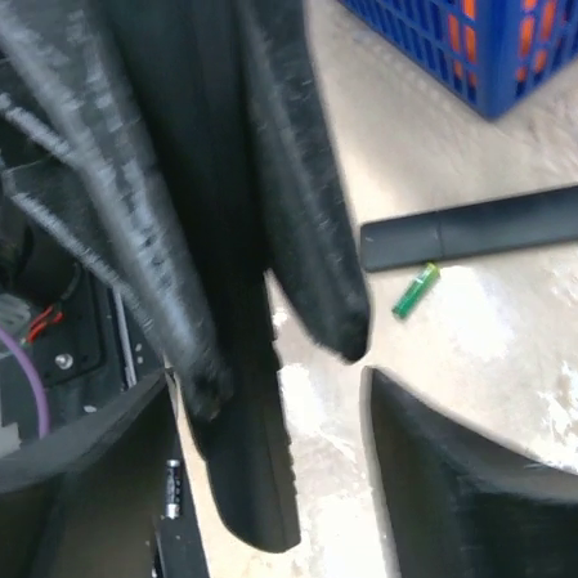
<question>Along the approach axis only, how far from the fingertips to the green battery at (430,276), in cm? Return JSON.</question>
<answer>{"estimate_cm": 16.2}</answer>
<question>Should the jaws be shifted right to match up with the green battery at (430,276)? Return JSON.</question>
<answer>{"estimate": true}</answer>
